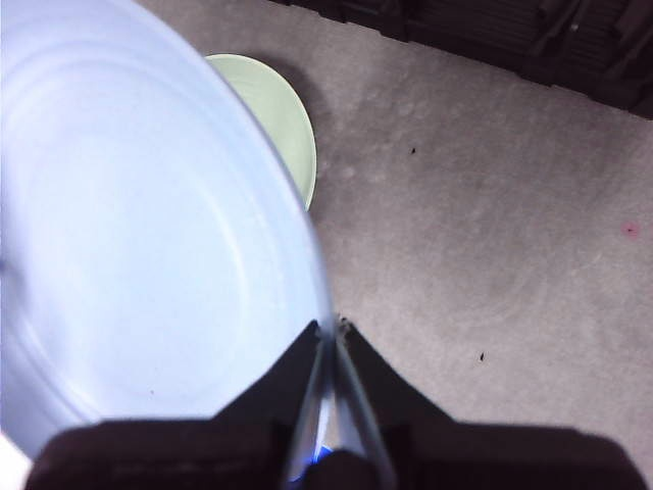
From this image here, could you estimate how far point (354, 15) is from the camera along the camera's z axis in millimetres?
375

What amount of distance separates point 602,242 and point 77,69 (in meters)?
0.322

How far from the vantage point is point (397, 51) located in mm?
372

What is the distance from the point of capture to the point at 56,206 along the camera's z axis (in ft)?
0.602

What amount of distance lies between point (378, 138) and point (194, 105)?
0.823 ft

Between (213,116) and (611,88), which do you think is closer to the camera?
(213,116)

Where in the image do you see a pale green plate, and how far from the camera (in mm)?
(282, 112), 395 mm

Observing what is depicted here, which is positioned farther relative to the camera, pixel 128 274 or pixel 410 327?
pixel 410 327

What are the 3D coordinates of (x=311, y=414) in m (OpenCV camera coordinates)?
(-0.005, 0.036, 0.098)

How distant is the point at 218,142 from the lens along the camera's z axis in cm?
14.7

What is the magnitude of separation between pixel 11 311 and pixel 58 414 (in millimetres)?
51

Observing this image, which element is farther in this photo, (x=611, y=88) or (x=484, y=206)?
(x=484, y=206)

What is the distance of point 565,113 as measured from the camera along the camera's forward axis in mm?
328

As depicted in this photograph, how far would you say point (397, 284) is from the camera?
1.217 ft

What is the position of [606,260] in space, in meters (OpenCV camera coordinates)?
(0.187, 0.012, 0.318)

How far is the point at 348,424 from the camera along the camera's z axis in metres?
0.101

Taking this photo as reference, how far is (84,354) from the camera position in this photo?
7.93 inches

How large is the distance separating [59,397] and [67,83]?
0.138 metres
